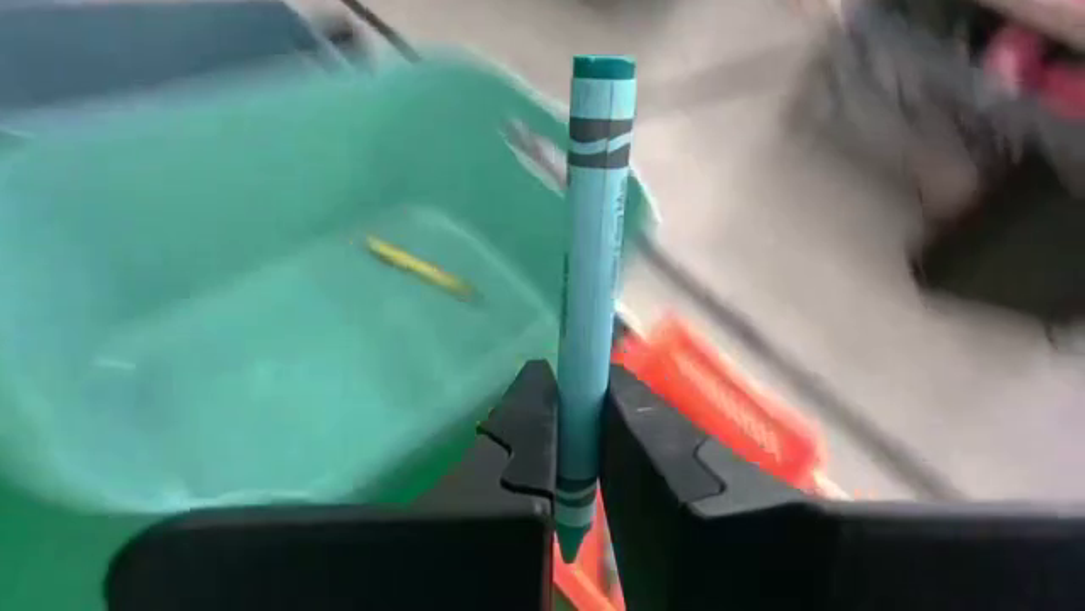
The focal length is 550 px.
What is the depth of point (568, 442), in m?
0.093
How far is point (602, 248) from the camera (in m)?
0.082
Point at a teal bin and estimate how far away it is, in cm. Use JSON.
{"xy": [243, 367], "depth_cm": 29.9}
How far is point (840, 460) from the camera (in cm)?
143.8
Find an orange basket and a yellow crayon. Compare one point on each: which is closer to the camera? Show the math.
Orange basket: pixel (672, 358), depth ≈ 33.2 cm
Yellow crayon: pixel (394, 255), depth ≈ 36.9 cm
Depths: 33.2 < 36.9
Closer to the camera: orange basket
